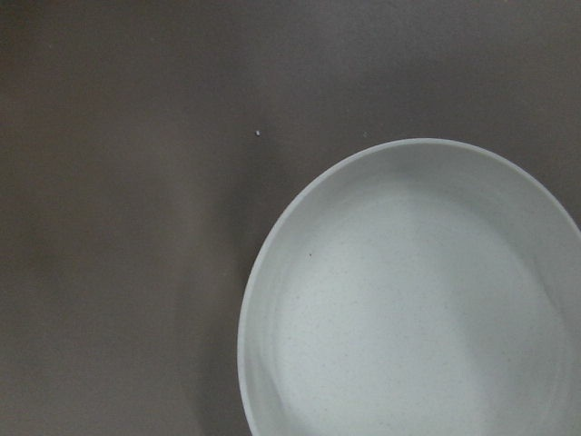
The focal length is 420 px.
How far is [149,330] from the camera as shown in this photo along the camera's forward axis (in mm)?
195

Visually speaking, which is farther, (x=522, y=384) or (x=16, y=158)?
(x=522, y=384)

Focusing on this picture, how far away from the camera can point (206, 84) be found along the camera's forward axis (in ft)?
0.697

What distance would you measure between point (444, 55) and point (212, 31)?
0.421 feet

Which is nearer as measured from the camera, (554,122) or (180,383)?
(180,383)

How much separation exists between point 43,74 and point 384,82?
0.171 metres

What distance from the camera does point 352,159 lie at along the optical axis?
0.202 metres

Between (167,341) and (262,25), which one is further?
(262,25)

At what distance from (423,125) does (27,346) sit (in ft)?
0.728

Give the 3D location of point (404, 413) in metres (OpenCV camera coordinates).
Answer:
(0.056, 0.095, 0.208)

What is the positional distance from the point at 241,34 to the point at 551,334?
226mm

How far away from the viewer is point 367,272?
212mm

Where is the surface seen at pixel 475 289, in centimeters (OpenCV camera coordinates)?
(9.7, 3.6, 22.1)

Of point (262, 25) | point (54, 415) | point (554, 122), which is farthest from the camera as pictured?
point (554, 122)

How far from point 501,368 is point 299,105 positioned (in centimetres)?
17.3

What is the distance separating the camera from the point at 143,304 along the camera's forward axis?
0.644 ft

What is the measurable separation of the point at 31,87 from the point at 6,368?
12.8cm

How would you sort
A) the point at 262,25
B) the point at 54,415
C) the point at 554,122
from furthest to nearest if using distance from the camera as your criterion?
the point at 554,122 → the point at 262,25 → the point at 54,415

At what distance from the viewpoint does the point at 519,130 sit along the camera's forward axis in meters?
0.241

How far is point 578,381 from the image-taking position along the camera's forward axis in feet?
0.716

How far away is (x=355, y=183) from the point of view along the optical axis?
20.8 cm

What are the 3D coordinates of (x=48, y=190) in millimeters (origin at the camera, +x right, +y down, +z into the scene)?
(-112, -14, 194)

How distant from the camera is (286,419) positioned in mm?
194
